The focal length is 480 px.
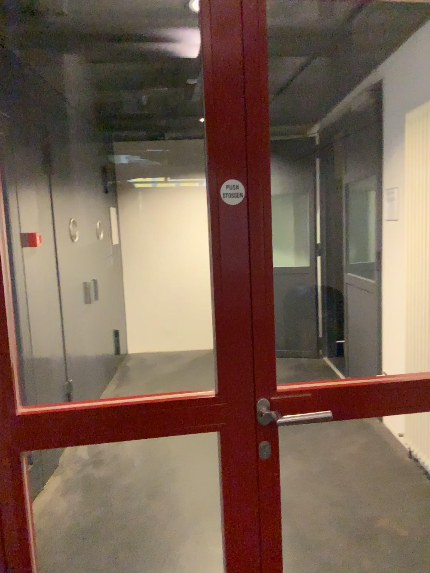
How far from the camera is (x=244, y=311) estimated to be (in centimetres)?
116

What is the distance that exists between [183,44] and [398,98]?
4.36ft

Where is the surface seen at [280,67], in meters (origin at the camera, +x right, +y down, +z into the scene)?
(0.44, -1.44, 3.20)

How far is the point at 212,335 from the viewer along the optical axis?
1154mm

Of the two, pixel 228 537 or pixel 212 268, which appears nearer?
pixel 212 268

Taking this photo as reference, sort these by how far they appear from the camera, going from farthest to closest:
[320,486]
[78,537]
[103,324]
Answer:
[103,324] > [320,486] > [78,537]

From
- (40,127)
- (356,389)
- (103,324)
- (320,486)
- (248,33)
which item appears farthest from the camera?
(103,324)

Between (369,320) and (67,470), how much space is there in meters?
2.45

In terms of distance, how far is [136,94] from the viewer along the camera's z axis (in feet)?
12.0

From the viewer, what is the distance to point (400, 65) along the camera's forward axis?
113 inches

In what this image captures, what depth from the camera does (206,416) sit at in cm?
118

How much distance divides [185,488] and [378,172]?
2412mm

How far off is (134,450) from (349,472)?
1.45m

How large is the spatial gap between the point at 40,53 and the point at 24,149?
56cm

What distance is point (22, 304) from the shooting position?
275 centimetres

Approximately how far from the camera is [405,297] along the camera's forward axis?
3.17 metres

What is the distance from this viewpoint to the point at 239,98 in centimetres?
111

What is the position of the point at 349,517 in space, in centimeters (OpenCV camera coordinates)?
(69, 121, 244)

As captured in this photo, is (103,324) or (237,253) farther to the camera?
(103,324)

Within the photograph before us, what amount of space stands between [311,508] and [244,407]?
65.5 inches

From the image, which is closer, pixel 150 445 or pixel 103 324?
pixel 150 445

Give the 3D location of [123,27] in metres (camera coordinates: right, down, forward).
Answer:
(-0.47, -1.30, 2.44)

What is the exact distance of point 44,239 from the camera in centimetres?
313
